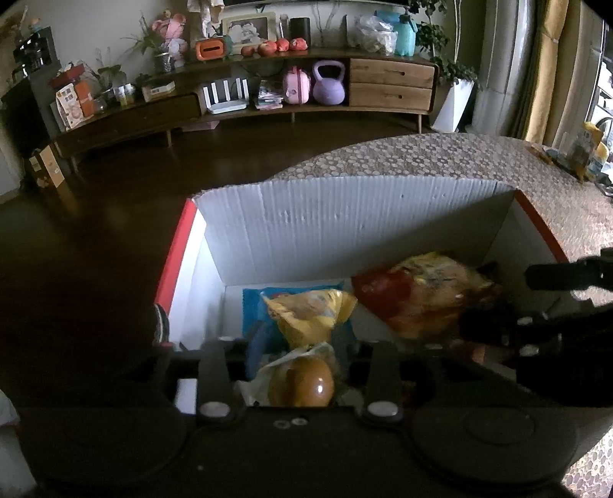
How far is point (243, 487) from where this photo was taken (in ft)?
0.124

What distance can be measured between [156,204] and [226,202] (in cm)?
119.8

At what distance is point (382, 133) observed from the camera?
149.2 centimetres

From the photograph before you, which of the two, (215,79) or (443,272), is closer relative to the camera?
(443,272)

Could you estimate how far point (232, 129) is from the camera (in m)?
1.617

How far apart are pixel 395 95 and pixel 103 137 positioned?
1.837 m

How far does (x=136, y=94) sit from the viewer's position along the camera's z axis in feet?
4.361

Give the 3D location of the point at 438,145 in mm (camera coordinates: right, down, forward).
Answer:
(258, -216, 460)

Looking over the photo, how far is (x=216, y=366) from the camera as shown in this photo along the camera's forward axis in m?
0.081

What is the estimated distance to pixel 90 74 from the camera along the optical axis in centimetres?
126.3

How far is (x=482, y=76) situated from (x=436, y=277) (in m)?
1.889

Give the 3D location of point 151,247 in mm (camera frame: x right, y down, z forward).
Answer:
(-597, -55, 1035)

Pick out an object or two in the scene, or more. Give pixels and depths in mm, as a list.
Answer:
- wrapped brown bun [301,383]: 155 mm

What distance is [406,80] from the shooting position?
50.18 inches

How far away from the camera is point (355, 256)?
9.94 inches

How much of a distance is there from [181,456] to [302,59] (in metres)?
1.711

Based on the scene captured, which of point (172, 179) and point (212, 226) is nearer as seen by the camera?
point (212, 226)

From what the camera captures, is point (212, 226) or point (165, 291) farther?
point (212, 226)
